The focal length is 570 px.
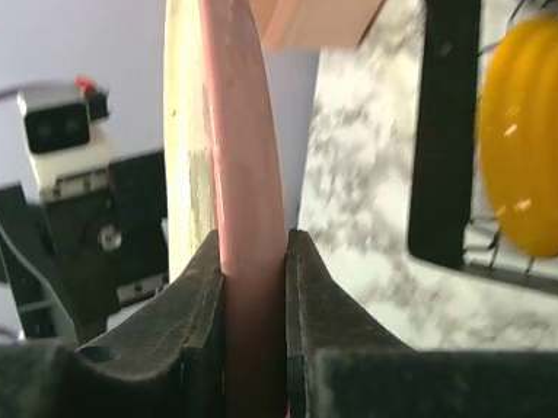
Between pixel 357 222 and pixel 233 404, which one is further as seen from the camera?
pixel 357 222

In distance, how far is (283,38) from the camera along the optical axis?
2.090 ft

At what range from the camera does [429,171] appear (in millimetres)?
412

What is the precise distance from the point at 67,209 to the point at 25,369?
0.36m

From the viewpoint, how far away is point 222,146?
0.385 ft

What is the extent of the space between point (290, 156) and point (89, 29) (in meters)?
0.35

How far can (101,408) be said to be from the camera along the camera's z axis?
0.05m

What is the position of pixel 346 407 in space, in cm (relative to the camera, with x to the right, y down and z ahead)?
(0.4, 1.1, 3.3)

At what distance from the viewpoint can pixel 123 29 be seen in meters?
0.80

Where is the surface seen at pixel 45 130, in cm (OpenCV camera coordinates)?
(-14.5, -4.9, 35.5)

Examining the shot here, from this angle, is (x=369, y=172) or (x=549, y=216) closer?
(x=549, y=216)

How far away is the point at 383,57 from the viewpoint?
623 millimetres

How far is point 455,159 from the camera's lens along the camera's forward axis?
41.7cm

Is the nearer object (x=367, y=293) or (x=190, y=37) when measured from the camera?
(x=190, y=37)

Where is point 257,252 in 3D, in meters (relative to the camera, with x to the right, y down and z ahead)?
(-0.004, 0.009, 0.115)

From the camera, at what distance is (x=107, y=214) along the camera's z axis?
384 mm

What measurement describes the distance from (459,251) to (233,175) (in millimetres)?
339

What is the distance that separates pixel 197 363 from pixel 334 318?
0.02m

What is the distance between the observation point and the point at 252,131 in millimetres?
120

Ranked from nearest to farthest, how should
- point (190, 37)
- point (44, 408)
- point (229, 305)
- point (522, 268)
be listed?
1. point (44, 408)
2. point (229, 305)
3. point (190, 37)
4. point (522, 268)

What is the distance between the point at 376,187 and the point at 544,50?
1.222 ft

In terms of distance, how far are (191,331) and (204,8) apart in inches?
3.15

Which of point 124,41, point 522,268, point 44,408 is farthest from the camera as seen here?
point 124,41
